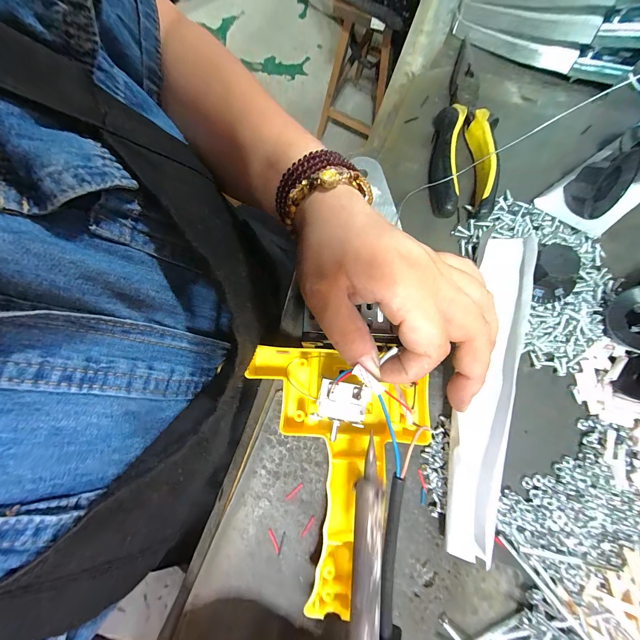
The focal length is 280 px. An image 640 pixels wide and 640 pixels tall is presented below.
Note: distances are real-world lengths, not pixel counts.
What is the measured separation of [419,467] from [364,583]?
10.3 cm

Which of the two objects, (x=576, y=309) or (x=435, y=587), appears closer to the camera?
(x=435, y=587)

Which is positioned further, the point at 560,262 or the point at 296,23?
the point at 296,23

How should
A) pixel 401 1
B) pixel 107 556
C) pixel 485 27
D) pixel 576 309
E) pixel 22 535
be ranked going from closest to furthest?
pixel 22 535 → pixel 107 556 → pixel 576 309 → pixel 485 27 → pixel 401 1

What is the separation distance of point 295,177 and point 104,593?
9.12 inches

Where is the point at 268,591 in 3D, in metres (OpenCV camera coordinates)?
(-0.035, 0.182, 0.188)

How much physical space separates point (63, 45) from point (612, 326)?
0.36 meters

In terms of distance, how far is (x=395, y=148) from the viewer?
249 millimetres

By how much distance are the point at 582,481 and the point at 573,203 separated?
214 millimetres

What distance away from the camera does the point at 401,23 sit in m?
0.65

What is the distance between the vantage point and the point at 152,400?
0.14 meters

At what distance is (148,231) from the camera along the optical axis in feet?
0.46

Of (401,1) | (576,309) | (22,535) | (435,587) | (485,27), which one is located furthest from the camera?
(401,1)

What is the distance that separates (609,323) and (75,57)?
357 mm

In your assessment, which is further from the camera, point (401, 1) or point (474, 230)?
point (401, 1)

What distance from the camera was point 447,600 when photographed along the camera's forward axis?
0.18 meters

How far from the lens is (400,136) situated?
25.4 cm

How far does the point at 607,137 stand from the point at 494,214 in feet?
0.45

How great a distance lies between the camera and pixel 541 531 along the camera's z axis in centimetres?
18.7

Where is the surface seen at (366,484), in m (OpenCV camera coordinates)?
(0.020, 0.072, 0.123)

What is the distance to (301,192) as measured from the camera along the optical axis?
161 mm

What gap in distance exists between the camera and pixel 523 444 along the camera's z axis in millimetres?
206

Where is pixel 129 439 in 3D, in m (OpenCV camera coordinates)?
(-0.086, 0.054, 0.126)
